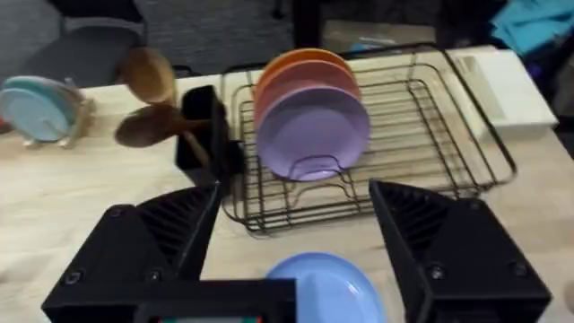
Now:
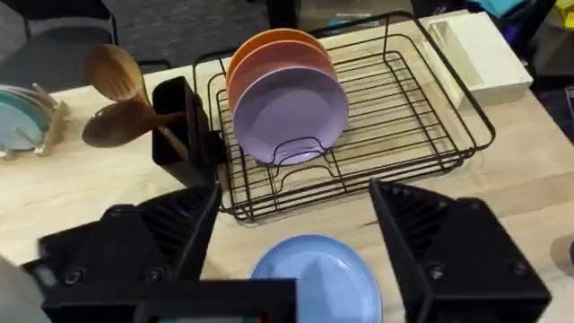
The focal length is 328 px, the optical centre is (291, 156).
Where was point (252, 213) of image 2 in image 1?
[264, 225]
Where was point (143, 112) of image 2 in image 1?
[171, 116]
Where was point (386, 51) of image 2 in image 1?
[411, 79]
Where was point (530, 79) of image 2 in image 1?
[553, 119]
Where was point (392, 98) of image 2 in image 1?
[413, 125]
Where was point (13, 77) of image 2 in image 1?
[44, 70]
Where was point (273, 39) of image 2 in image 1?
[305, 58]
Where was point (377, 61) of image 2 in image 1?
[401, 88]
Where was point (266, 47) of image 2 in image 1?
[297, 65]
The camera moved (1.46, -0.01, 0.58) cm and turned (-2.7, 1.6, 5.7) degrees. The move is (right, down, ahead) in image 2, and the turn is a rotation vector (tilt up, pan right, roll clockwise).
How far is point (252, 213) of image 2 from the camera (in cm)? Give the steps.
In image 1: (264, 225)
Lens distortion: small
With the camera's turn undone = (264, 225) rotated by (2.7, -1.6, -5.7) degrees = (261, 212)
Disparity in x = 261 - 252 = 9 px, too small to triangulate
Estimated depth ≈ 51.1 cm
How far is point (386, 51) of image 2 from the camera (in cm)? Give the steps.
In image 1: (411, 79)
Lens distortion: small
With the camera's turn undone = (411, 79) rotated by (2.7, -1.6, -5.7) degrees = (393, 52)
Disparity in x = 393 - 386 = 7 px, too small to triangulate
Estimated depth ≈ 66.7 cm
